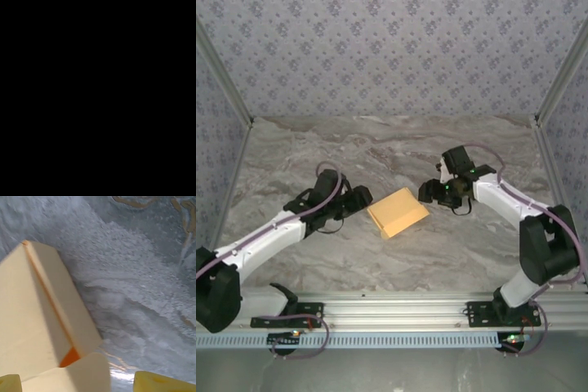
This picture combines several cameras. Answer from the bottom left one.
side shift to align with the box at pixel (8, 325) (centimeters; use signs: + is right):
-5.5
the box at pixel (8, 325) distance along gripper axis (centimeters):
6.2
